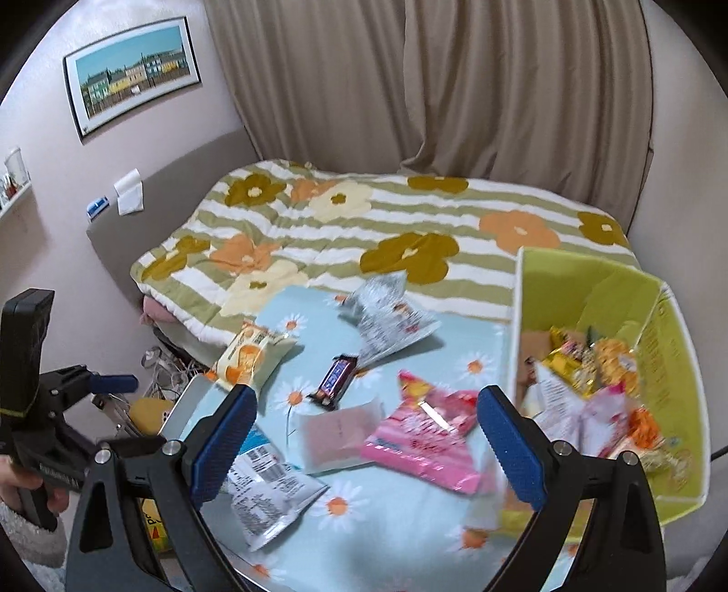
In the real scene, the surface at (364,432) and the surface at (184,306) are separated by 75.9 centimetres, point to point.
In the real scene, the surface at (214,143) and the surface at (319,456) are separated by 167.9 centimetres, point to point.
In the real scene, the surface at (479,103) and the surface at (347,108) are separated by 69.7 centimetres, point to point.
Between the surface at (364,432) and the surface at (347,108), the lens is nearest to the surface at (364,432).
